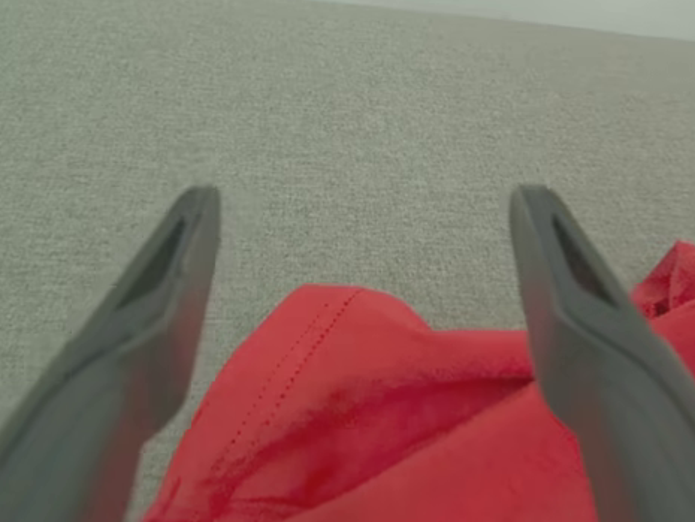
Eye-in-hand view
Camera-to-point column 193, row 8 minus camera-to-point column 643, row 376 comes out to 30.4 cm.
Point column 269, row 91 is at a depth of 31.3 cm.
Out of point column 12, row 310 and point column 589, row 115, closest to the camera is point column 12, row 310.
